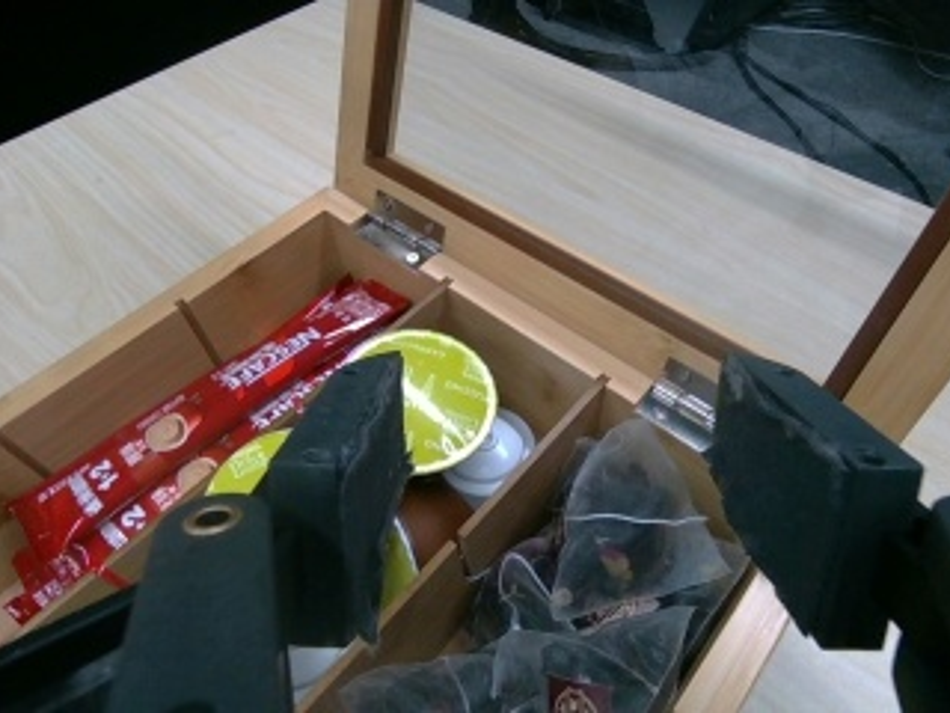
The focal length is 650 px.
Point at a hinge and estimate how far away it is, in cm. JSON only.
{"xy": [678, 405], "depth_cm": 20.2}
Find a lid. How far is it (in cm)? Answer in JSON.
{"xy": [791, 265], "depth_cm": 18.3}
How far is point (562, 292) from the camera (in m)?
0.22
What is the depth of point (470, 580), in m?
0.20
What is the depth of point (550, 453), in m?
0.20
